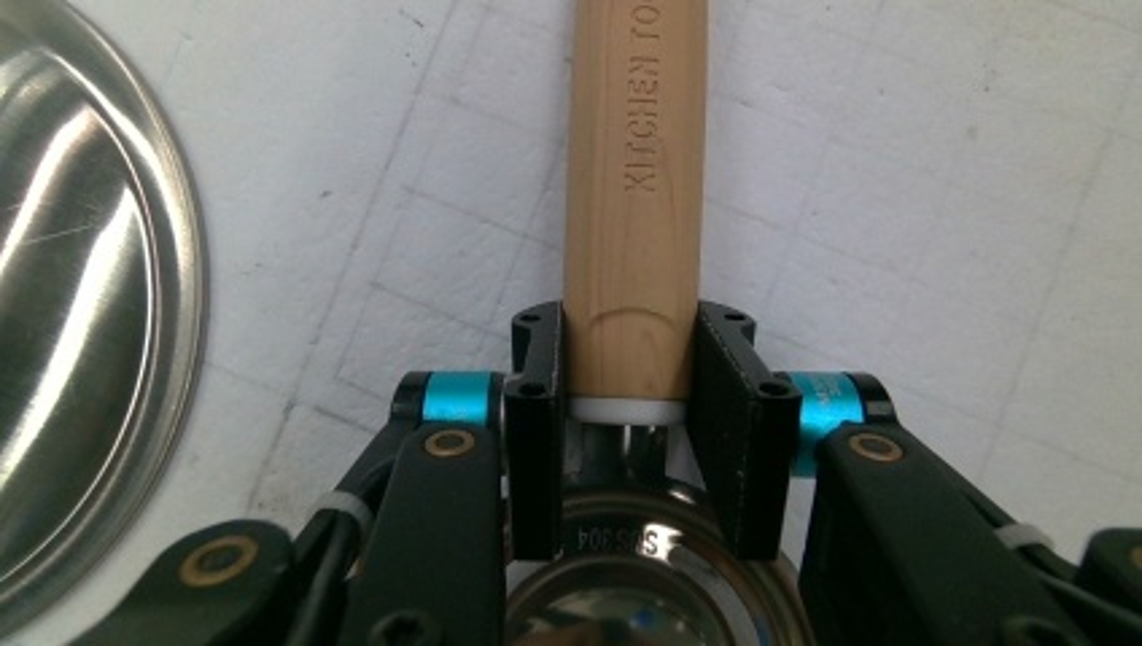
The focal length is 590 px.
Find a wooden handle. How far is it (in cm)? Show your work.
Location: (639, 36)
Edges: (569, 196), (701, 201)
Apparent size = √((701 - 569)² + (201 - 196)²) = 132 px
Real size ≈ 1.9 cm
Distance from the camera = focal length · real size / apparent size = 590 · 1.9 / 132 = 8.5 cm
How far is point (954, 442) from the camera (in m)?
0.107
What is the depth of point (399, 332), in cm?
11.2
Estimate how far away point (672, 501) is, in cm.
8.6
